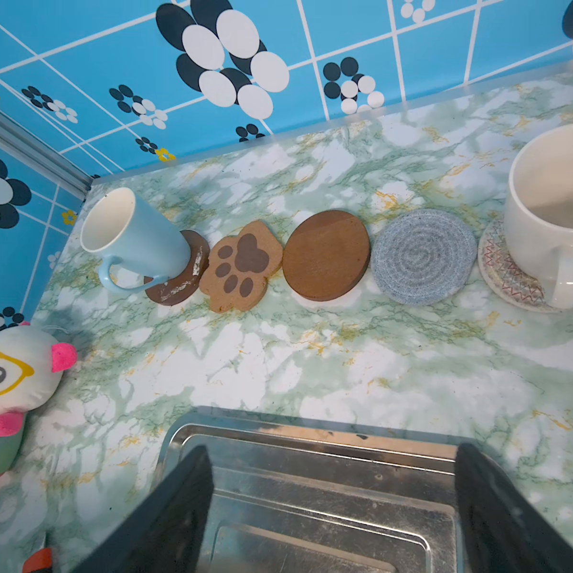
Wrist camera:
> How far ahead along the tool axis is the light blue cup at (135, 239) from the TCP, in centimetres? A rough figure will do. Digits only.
29
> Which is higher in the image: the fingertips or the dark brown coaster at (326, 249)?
The dark brown coaster at (326, 249)
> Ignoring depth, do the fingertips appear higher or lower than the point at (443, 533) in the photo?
Higher
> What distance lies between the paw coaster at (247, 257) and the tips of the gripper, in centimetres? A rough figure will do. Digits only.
36
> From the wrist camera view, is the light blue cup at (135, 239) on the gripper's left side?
Yes
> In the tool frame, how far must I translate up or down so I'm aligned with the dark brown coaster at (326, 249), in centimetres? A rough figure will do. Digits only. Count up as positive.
-5
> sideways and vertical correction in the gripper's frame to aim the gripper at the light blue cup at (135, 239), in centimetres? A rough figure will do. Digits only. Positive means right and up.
-23, -4
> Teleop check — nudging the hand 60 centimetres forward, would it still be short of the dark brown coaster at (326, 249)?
No
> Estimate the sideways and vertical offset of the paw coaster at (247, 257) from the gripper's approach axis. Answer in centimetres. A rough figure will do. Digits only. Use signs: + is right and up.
-11, -8
